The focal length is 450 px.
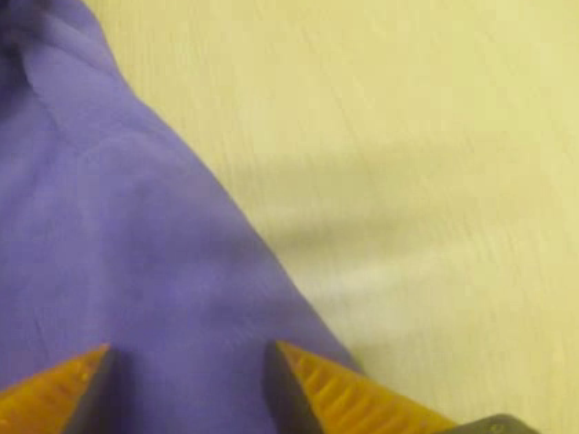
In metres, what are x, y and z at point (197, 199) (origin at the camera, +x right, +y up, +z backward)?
(-0.040, 0.009, -0.189)

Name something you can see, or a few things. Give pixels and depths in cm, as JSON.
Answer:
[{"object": "garment", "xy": [48, 226], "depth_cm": 19.0}]

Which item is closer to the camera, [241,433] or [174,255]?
[241,433]

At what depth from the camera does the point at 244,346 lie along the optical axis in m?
0.170

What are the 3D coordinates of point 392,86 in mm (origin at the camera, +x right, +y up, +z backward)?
(58, 77, -225)

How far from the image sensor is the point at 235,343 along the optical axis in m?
0.170

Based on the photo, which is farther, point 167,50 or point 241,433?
point 167,50

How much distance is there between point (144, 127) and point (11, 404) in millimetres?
148

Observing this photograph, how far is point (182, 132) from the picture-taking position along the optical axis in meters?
0.217

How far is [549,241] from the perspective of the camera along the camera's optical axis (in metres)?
0.195

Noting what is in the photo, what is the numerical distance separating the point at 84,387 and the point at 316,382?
0.072 m

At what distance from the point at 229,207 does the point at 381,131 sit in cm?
8.7

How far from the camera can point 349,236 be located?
0.198 m

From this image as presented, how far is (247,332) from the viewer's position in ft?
0.566

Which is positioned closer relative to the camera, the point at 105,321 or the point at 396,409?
the point at 396,409

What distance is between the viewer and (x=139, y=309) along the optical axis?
0.173 meters

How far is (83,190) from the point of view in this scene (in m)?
0.191

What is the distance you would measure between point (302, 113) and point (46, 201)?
14.0 centimetres
